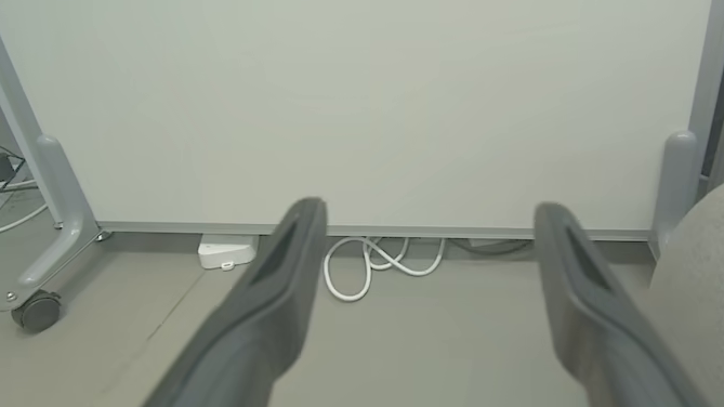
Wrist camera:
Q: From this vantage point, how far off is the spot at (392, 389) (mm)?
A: 681 millimetres
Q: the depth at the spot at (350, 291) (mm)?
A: 847 millimetres
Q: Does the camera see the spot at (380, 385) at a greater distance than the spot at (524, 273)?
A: no
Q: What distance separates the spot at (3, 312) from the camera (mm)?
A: 936 millimetres
